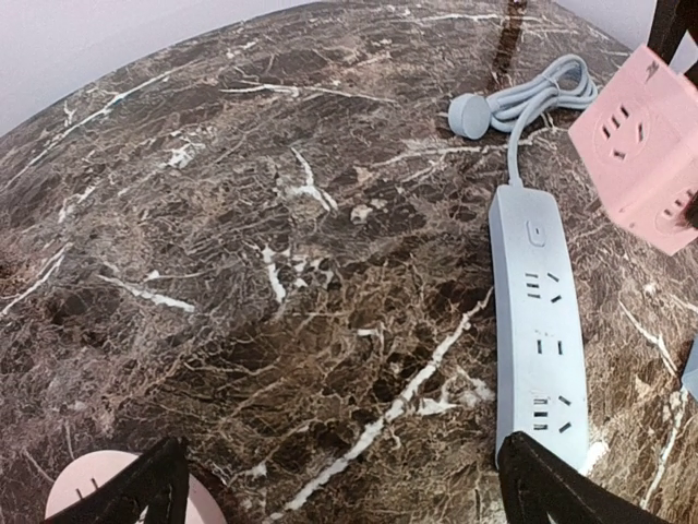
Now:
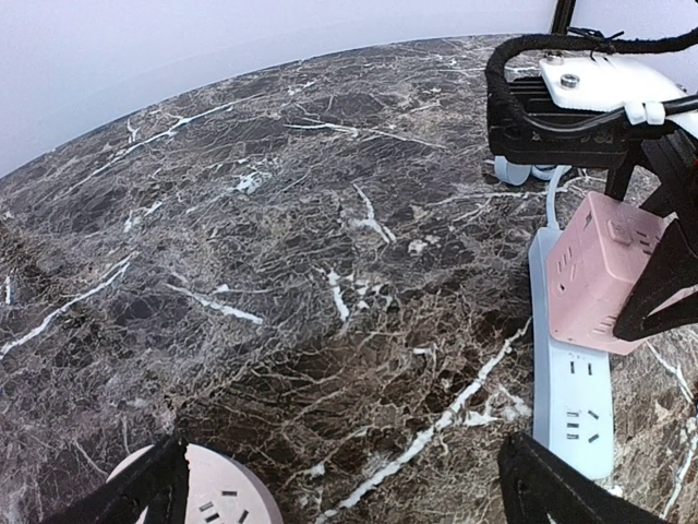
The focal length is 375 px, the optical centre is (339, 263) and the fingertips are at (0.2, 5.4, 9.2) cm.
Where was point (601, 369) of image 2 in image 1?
[572, 346]
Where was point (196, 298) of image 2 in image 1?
[128, 288]
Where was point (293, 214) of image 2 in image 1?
[227, 186]
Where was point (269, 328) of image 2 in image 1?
[202, 315]
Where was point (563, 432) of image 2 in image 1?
[529, 422]
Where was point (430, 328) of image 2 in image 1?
[376, 305]
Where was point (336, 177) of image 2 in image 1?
[273, 142]
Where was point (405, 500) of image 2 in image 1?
[355, 500]
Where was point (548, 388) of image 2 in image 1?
[511, 372]
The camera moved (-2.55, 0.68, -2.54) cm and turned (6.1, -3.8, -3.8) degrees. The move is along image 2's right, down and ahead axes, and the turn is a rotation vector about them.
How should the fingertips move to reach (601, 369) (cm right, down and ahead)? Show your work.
In image 1: (572, 346)
Lens distortion: too large to triangulate
Depth by eye ~ 17.9 cm
Right of the camera ~ 15.6 cm
Down from the camera ~ 6.3 cm
Offset = (right, down, depth) - fingertips = (15.6, 6.3, 17.9) - (0.2, 5.4, 9.2) = (15.4, 0.9, 8.7) cm
Between the fingers? no
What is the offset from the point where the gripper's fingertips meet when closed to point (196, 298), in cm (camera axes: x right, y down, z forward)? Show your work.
In image 1: (128, 288)
Lens distortion: too large to triangulate
Depth by eye ~ 25.3 cm
Right of the camera ~ -10.2 cm
Down from the camera ~ 2.5 cm
Offset = (right, down, depth) - fingertips = (-10.2, 2.5, 25.3) - (0.2, 5.4, 9.2) = (-10.4, -2.9, 16.1) cm
Between the fingers? no
